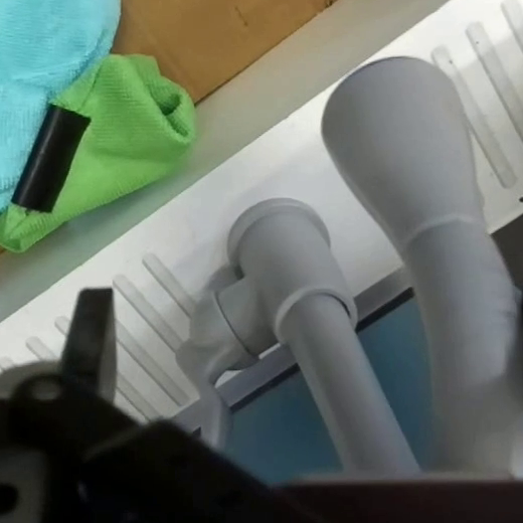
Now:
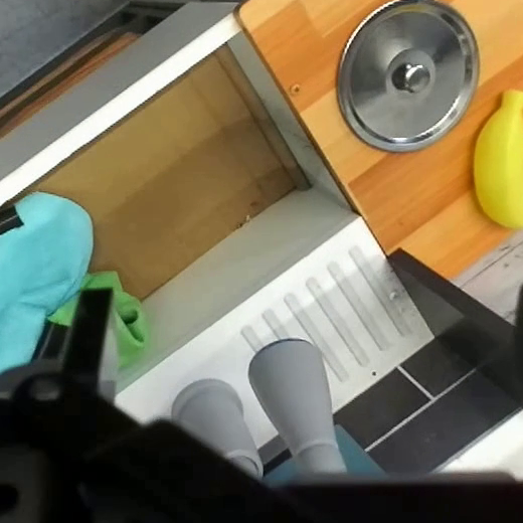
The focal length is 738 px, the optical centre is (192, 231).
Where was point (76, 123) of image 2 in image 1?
out of view
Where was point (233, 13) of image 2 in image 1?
out of view
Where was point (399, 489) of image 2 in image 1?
on the gripper
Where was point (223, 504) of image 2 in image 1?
on the gripper
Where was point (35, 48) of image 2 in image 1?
out of view
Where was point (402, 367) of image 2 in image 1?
out of view
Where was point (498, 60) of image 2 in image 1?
out of view
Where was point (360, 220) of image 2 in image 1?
out of view
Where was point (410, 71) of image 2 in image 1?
out of view
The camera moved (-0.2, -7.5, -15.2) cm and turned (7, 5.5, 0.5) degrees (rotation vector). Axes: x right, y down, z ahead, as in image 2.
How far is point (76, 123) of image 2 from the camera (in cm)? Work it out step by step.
In image 1: out of view, so can't triangulate
Estimated depth ≈ 46.3 cm
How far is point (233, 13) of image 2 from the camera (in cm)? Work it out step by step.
In image 1: out of view, so can't triangulate
Estimated depth ≈ 43.1 cm
